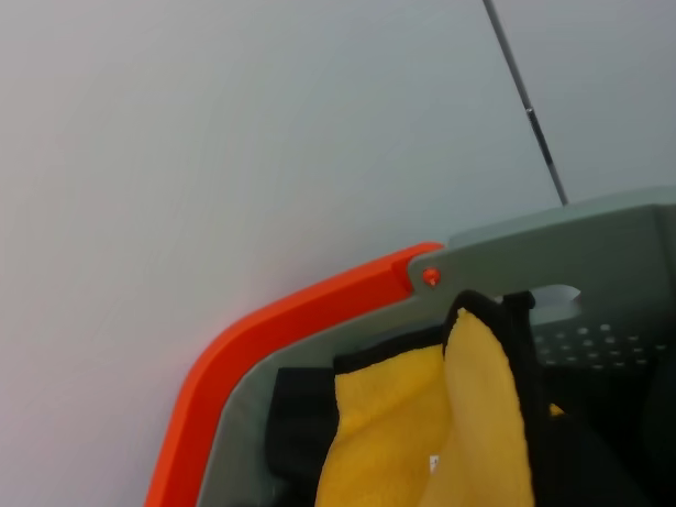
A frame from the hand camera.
> What's the spatial distance between point x=163, y=392 and point x=19, y=290 (centimetres)?
About 8.8 cm
> Between point x=19, y=290 and point x=163, y=392, what's closest to the camera?
Point x=19, y=290
> What's the range from the camera to point x=388, y=401 (centimetres)?
About 31.3 cm
> In terms of distance to the camera, which is greater: point x=75, y=18 or point x=506, y=67?
Point x=506, y=67
> what is distance of point x=267, y=286 to the camera
(in centimetres)
About 35.6 cm
